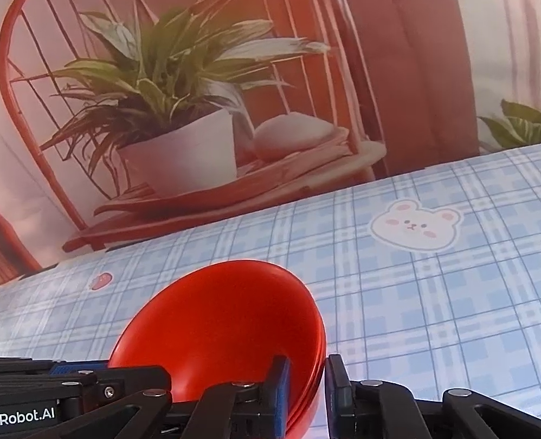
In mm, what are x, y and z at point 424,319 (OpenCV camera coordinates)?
(88, 56, 218)

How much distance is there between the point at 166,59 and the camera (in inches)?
15.61

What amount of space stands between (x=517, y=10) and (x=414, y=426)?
0.435 metres

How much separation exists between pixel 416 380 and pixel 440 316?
0.043 m

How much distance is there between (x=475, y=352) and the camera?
0.613ft

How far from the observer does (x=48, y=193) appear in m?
0.520

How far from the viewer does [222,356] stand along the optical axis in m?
0.201

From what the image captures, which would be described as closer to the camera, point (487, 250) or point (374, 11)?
point (487, 250)

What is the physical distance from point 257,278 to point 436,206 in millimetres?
168

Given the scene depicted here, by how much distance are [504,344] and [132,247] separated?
36.5 cm

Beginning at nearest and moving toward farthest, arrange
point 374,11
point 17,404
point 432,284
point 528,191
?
point 17,404 < point 432,284 < point 528,191 < point 374,11

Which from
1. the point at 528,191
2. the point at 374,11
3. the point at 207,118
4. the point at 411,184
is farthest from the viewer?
the point at 207,118

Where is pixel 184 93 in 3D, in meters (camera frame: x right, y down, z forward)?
(-0.094, -0.138, 0.421)

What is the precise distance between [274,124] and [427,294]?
0.280m

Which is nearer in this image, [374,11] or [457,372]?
[457,372]

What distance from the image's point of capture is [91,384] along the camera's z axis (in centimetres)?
15.7

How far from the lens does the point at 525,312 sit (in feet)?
0.626

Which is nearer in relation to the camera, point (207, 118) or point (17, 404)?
point (17, 404)

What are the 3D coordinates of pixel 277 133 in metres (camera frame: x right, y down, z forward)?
(0.007, -0.097, 0.453)

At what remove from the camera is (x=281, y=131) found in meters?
0.451

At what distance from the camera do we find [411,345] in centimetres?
20.8

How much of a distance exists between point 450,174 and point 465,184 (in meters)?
0.022

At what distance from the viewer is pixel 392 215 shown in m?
0.302
